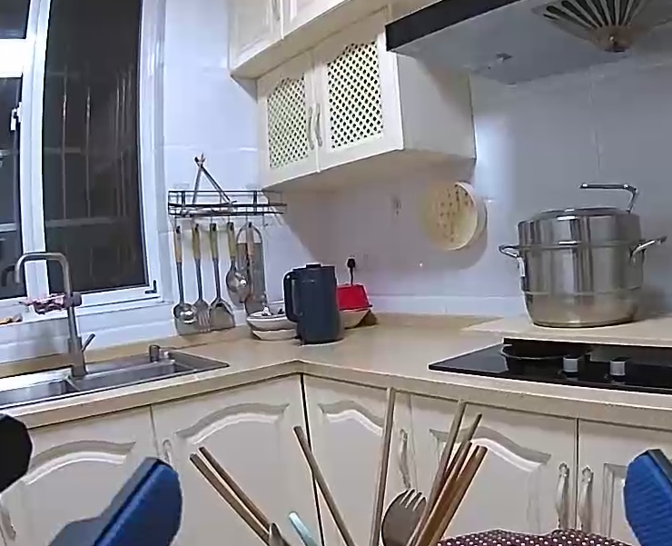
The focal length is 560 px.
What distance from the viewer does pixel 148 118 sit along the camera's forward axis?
1823mm

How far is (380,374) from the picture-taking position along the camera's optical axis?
1.201 metres

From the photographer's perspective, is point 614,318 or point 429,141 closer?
point 614,318

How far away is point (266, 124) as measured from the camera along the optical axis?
1980mm

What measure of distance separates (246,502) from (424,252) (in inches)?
59.30

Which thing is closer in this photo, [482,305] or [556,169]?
[556,169]

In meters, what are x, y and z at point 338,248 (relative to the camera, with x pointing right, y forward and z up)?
(0.008, 2.160, 0.094)

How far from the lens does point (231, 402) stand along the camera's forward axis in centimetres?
132.8

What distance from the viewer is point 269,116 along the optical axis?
77.30 inches

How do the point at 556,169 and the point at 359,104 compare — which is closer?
the point at 556,169

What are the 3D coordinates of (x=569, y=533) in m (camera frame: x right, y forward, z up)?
(0.263, 0.556, -0.300)

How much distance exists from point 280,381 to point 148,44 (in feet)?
4.180

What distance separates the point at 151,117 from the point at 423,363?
1.256 meters

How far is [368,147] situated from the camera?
154.7 centimetres

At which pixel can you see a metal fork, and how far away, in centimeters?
(401, 517), 39.3 centimeters

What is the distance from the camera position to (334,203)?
2.148 metres

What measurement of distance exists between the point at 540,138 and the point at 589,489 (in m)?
0.977

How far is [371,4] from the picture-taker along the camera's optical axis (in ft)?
4.697
